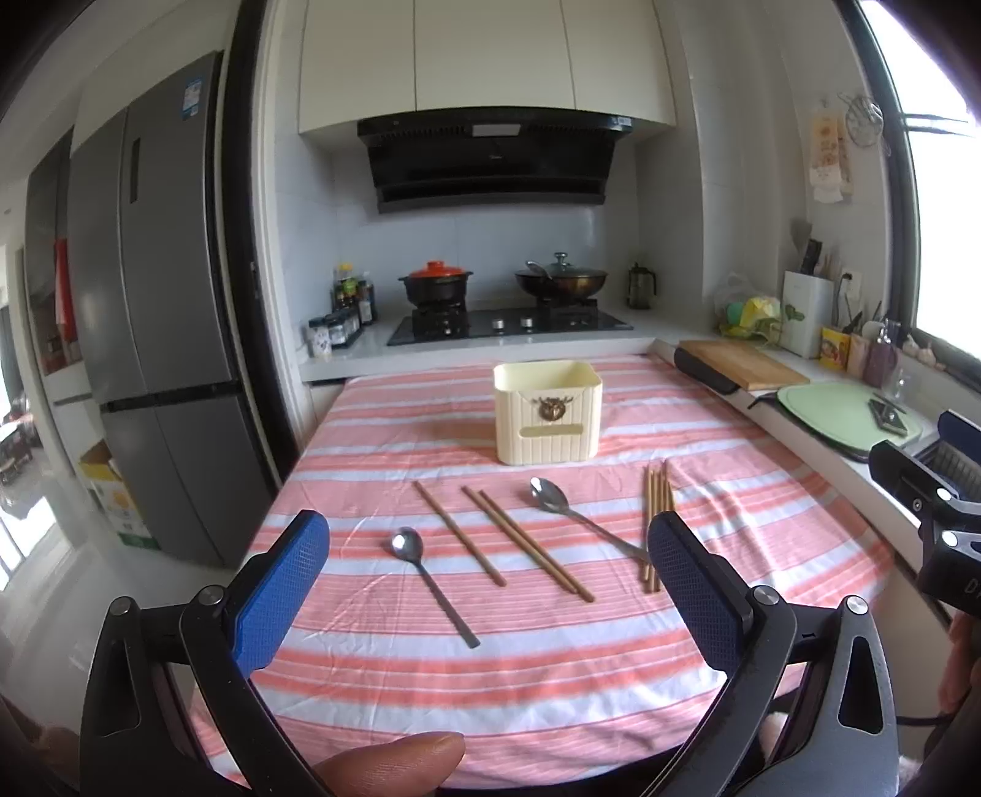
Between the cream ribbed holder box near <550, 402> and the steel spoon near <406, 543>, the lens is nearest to the steel spoon.
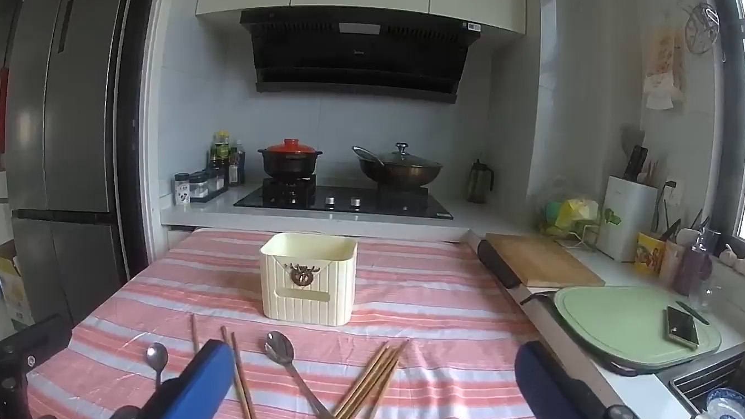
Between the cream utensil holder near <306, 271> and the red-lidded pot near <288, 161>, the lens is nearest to the cream utensil holder.
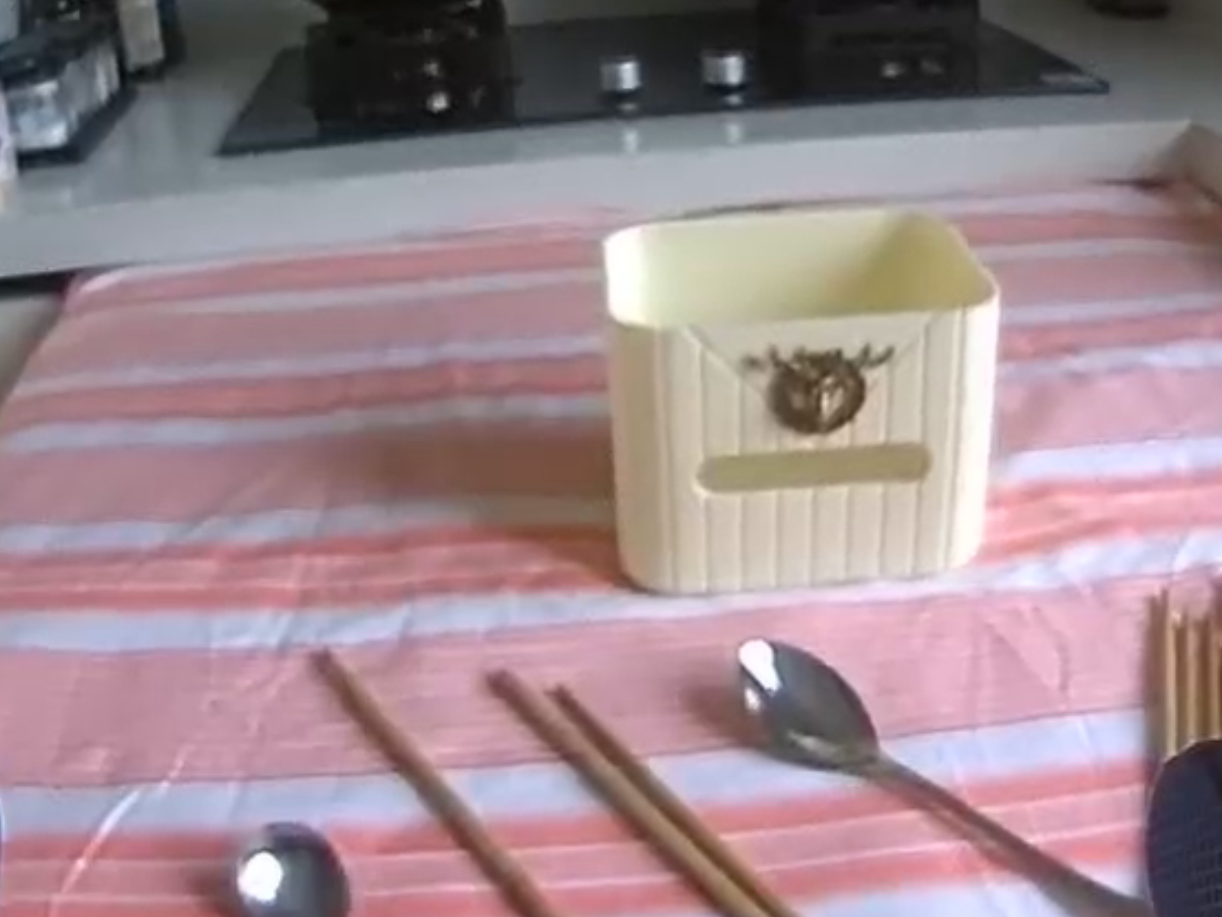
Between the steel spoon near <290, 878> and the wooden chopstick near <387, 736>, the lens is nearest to the steel spoon.
